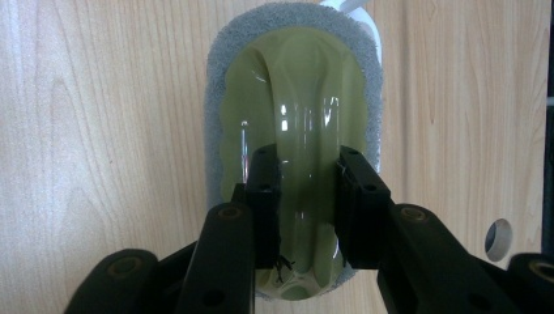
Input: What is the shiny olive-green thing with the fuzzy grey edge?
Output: It looks like a scrubbing brush or sponge with a glossy plastic handle.
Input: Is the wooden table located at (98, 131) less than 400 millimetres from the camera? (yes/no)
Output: Yes
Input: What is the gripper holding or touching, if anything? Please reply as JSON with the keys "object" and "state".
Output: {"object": "olive-green scrubber handle", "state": "fingers on either side of the handle, apparently gripping it"}
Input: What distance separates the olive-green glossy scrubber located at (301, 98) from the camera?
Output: ~90 millimetres
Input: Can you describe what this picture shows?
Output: A black two-fingered gripper is positioned over a glossy olive-green scrubber with a grey pad, lying on a light wood-grain surface with a round hole at the right.
